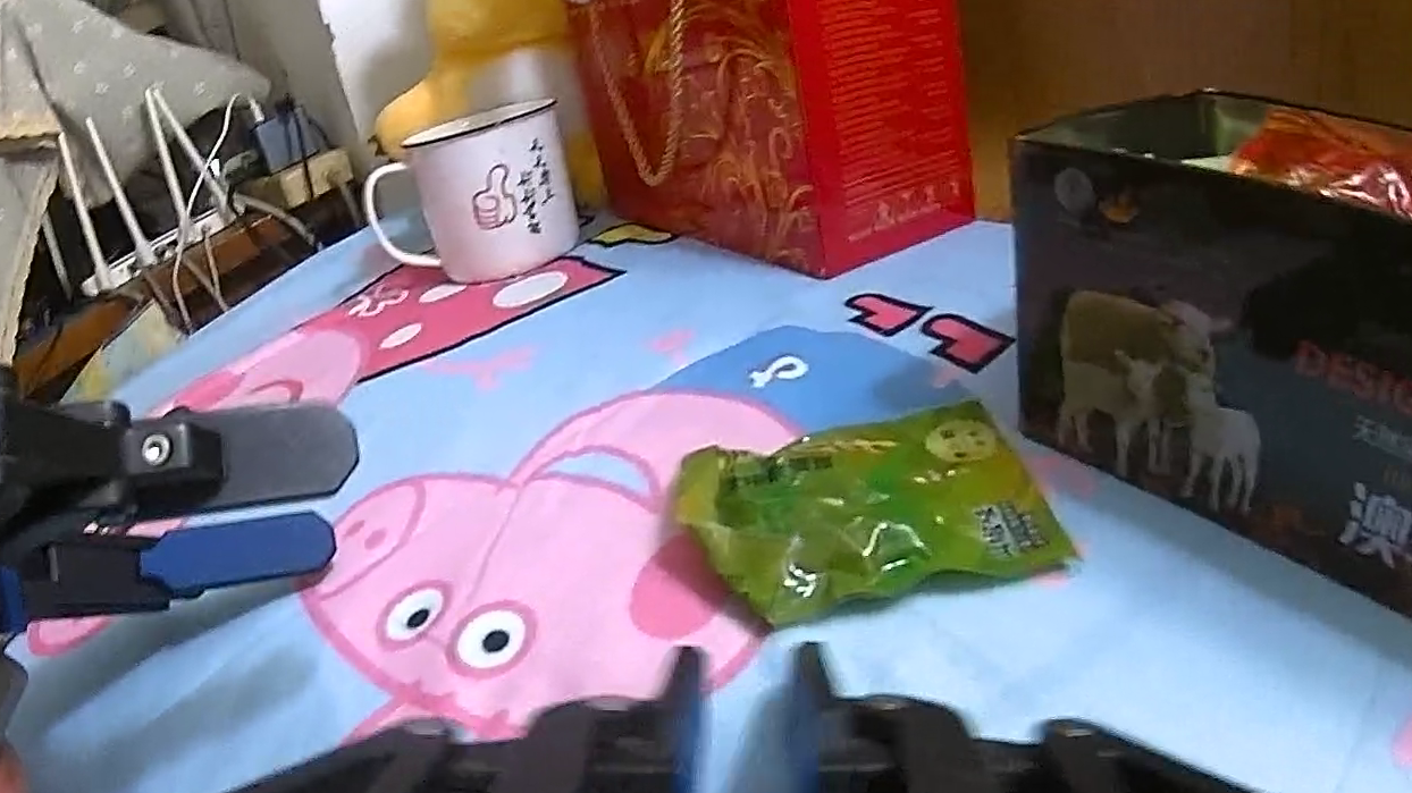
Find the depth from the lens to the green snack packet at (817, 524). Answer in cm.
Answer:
18.4 centimetres
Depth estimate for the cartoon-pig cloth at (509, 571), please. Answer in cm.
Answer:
21.1 centimetres
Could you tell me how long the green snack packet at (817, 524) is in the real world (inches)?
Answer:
3.2 inches
